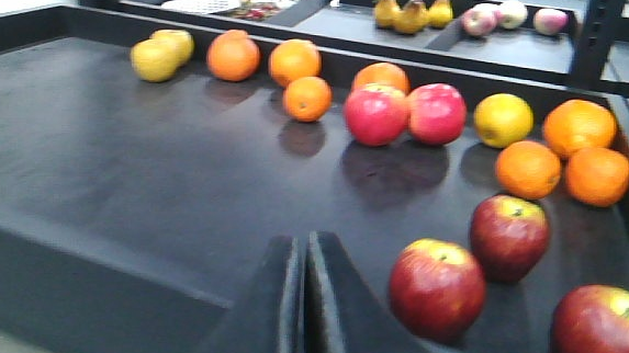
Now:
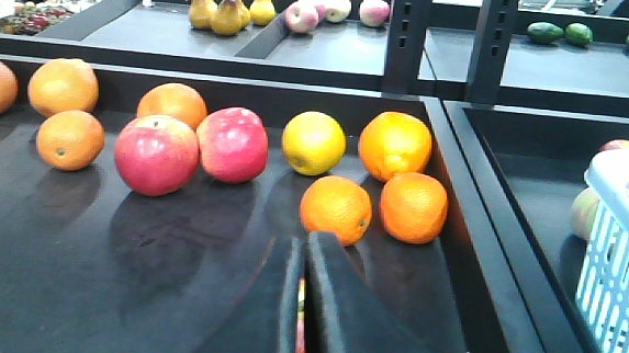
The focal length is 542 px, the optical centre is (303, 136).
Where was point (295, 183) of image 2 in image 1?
[484, 152]
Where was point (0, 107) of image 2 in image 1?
[247, 73]
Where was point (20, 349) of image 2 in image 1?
[301, 221]
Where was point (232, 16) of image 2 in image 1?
[415, 18]
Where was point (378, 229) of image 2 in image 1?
[561, 192]
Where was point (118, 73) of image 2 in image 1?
[334, 55]
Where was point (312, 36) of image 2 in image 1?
[486, 40]
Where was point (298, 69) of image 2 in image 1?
[483, 62]
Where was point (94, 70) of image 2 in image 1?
[318, 50]
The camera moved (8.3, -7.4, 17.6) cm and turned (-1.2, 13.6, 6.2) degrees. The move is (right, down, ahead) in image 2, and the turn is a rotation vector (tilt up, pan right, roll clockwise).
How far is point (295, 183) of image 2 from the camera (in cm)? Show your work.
Match in image 1: (484, 152)
Lens distortion: small
Without the rotation = (484, 152) rotated by (1.2, -13.6, -6.2) degrees = (349, 128)
Parallax in y = 128 - 183 = -55 px
Pixels from centre = 128 - 136 = -8 px
Depth = (focal length · move down - pixels from centre · move ahead) / parallax = (542 · (-7.4) - (-8) · 17.6) / (-55) = (-4010.8 - (-140.8)) / (-55) = -3870 / (-55) = 70.4 cm
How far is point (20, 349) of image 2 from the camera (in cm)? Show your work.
Match in image 1: (301, 221)
Lens distortion: small
Without the rotation = (301, 221) rotated by (1.2, -13.6, -6.2) degrees = (179, 218)
Parallax in x = 179 - 20 = 159 px
Pixels from centre = 179 - 303 = -124 px
Depth = (focal length · move right - pixels from centre · move ahead) / parallax = (542 · 8.3 - (-124) · 17.6) / 159 = (4498.6 - (-2182.4)) / 159 = 6681 / 159 = 42.0 cm
